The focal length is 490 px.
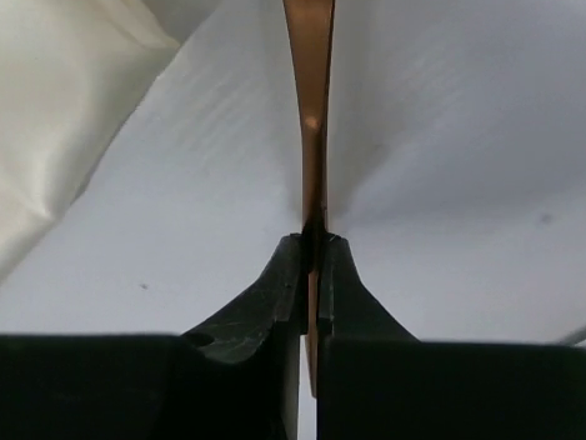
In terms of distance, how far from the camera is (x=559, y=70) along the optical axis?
122 millimetres

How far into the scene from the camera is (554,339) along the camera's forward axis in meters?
0.19

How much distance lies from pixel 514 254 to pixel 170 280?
121 millimetres

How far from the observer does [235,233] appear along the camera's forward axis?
6.49 inches

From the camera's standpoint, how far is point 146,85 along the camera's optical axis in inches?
4.81

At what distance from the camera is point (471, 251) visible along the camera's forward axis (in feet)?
0.54

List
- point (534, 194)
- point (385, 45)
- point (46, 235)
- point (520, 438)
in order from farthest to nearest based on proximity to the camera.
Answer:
point (46, 235)
point (534, 194)
point (385, 45)
point (520, 438)

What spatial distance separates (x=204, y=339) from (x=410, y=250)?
0.10m

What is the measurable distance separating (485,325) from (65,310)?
0.528 ft

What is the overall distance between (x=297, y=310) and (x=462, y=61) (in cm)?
7.7

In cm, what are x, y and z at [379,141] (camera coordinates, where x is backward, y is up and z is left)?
(-13.9, 2.3, -2.5)

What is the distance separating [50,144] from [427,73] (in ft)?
0.35

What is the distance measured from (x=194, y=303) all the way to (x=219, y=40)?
0.10m

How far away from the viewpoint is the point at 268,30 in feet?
0.40

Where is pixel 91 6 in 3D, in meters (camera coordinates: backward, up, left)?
(-0.114, 0.049, 0.046)

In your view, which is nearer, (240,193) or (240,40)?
(240,40)

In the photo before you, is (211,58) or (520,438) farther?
(211,58)

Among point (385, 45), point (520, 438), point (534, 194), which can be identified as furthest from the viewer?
point (534, 194)

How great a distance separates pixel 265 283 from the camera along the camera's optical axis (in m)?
0.11

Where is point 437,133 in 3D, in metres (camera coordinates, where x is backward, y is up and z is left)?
(-0.136, 0.025, -0.041)

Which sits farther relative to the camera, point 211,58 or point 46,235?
point 46,235

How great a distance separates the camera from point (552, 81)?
124mm

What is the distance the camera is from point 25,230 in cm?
16.6
